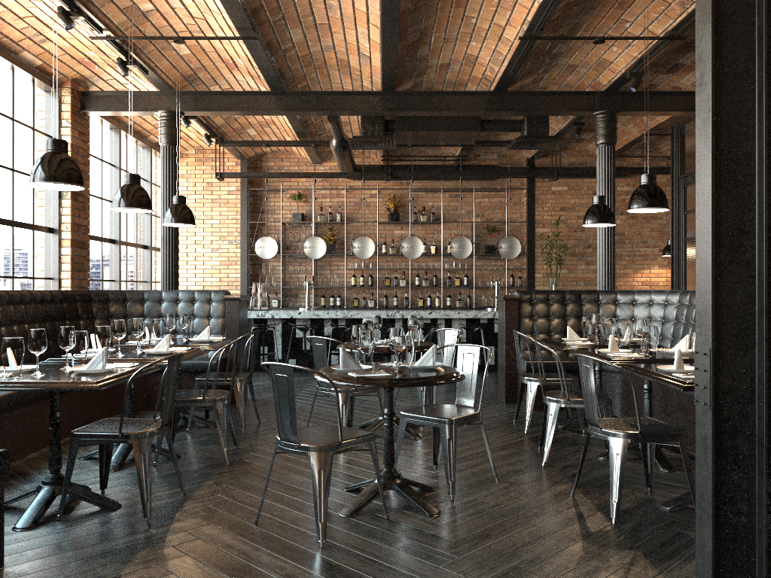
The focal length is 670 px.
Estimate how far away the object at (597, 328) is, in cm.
569.5
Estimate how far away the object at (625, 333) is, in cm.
588.6
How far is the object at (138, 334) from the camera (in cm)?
491.1
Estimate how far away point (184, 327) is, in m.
5.98
